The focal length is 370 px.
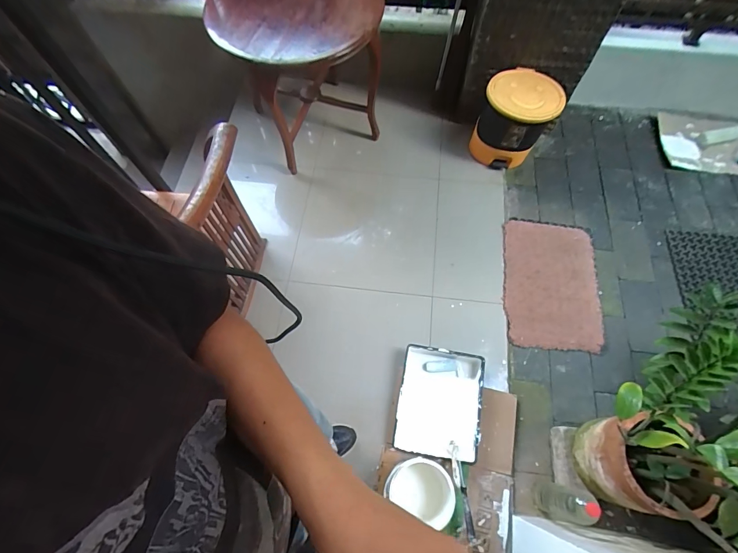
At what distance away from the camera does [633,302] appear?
1.504m

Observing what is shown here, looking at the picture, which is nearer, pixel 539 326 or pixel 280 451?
pixel 280 451

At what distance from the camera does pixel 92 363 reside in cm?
18.8

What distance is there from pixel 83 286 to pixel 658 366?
3.647 feet

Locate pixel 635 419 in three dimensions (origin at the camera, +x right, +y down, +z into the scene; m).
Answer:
(0.703, 0.378, 0.982)

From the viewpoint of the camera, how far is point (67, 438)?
17.3cm

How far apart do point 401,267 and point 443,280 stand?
0.181 m

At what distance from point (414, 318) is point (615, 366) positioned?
29.82 inches

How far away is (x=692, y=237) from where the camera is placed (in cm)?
163.9

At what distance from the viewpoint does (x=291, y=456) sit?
260 millimetres

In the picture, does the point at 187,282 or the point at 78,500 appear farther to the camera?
the point at 187,282

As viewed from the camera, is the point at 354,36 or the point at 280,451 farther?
the point at 354,36

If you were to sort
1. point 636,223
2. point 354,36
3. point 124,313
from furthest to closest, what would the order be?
1. point 636,223
2. point 354,36
3. point 124,313

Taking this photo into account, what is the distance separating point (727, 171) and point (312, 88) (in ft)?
6.716

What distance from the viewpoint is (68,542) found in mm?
172

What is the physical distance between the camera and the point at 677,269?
5.155ft

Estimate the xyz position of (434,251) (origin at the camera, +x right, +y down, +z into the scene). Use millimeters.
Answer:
(282, -106, 1602)

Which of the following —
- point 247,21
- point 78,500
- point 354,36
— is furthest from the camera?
point 247,21

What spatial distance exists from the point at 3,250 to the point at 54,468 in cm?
10.2

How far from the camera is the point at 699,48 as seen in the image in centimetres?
178.1

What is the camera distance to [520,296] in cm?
149.2

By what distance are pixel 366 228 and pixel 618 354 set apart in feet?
3.664

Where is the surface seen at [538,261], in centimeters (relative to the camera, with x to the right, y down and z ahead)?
(71.6, -6.2, 156.7)
